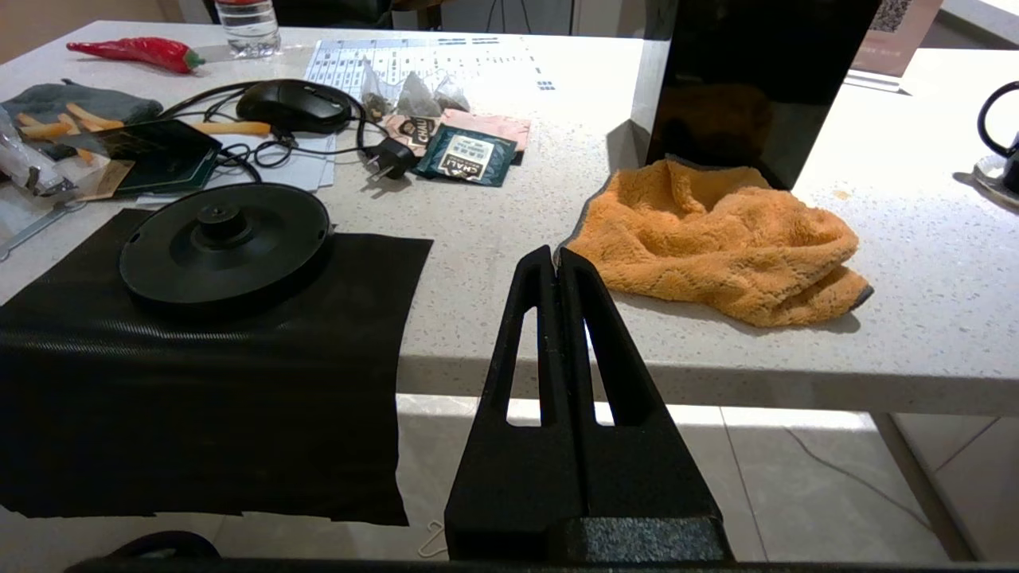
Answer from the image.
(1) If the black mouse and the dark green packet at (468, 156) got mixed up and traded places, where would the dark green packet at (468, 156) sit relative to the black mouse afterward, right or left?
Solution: left
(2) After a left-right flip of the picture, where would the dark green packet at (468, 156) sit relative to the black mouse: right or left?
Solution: left
